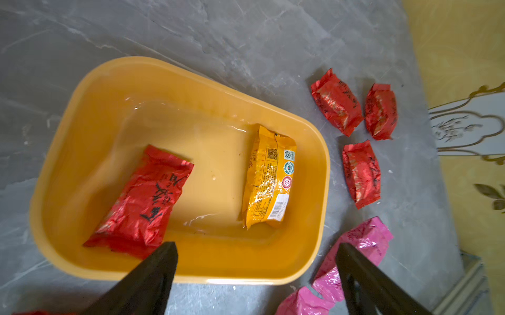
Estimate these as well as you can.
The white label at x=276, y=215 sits 22 cm from the camera.
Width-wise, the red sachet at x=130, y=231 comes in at 5 cm.
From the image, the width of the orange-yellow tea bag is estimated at 5 cm.
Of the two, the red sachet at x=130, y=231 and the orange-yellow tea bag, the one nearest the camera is the red sachet.
